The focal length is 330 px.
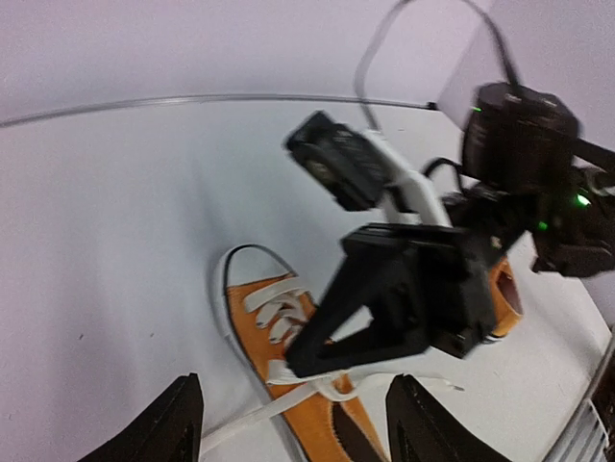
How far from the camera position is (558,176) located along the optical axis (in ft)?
0.509

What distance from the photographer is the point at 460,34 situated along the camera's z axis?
66.0 centimetres

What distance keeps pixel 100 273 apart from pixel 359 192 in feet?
0.871

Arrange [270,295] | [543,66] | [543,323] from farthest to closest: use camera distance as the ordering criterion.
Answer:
[543,66]
[543,323]
[270,295]

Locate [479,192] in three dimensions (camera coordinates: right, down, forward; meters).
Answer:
(0.120, -0.021, 0.196)

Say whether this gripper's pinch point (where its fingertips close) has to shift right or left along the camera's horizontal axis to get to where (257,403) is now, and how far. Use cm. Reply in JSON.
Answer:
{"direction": "left", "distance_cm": 3.7}

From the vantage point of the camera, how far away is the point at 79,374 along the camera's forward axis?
0.709 feet

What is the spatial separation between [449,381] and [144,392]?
30.9cm

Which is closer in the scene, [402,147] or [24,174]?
[24,174]

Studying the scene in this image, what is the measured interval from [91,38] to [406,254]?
53.1 centimetres

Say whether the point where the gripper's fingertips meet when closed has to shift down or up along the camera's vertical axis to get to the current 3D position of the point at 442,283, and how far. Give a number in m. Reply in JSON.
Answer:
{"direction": "up", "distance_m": 0.023}

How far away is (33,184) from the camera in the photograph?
12.38 inches

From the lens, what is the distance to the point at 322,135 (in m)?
0.148

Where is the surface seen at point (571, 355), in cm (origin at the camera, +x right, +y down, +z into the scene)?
(44.9, 21.5, 38.1)

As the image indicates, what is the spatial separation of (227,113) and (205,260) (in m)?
0.283

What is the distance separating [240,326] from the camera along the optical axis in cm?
25.7

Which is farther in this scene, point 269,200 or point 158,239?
point 269,200

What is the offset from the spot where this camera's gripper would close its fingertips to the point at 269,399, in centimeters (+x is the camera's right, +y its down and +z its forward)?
(-2.6, 10.0, 16.2)

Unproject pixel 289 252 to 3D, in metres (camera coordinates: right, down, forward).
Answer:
(-0.011, 0.031, 0.365)

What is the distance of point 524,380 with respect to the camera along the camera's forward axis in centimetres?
33.2

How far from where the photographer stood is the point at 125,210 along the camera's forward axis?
13.20 inches

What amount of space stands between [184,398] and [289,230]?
1.022 feet

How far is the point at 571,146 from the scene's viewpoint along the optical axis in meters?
0.141

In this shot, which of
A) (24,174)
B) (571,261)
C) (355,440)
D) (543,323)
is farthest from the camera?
(543,323)

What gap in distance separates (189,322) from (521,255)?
0.550 meters

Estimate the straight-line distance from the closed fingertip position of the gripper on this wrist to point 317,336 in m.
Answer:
0.068
